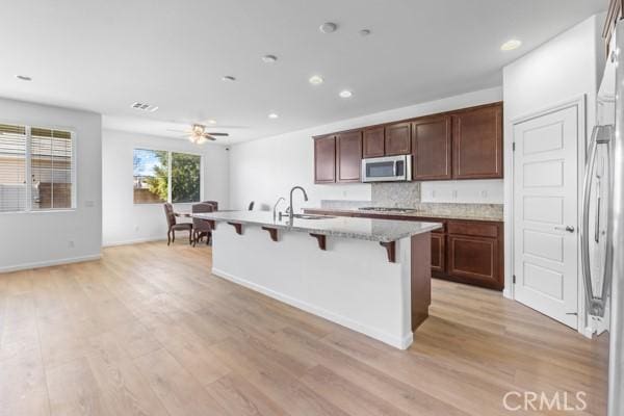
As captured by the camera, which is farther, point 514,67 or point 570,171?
point 514,67

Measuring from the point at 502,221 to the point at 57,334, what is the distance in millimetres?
4668

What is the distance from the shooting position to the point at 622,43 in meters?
1.15

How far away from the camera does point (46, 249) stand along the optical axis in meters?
4.87

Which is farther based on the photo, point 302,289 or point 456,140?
point 456,140

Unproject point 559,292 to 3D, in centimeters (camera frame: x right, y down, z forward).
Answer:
(231, 79, 273)

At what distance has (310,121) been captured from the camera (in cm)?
599

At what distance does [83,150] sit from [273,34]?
452 cm

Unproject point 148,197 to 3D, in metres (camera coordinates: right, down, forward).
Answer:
(-4.18, -0.28, 7.43)

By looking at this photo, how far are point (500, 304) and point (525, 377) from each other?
1.42m

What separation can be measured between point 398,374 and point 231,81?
373 cm

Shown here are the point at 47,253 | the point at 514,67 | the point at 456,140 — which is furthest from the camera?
the point at 47,253

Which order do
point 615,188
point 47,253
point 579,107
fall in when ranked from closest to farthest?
point 615,188 < point 579,107 < point 47,253

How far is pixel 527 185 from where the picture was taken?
3059 mm

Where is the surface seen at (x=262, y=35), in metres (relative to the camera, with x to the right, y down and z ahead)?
(-0.46, -1.60, 2.71)

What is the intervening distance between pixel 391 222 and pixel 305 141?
4.34 meters

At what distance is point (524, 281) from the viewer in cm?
314

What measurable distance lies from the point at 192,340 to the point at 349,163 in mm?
3947

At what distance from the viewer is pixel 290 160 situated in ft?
23.1

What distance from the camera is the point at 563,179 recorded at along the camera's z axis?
268 centimetres

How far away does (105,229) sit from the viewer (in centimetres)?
673

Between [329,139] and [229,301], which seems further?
[329,139]

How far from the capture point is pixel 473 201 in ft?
14.0
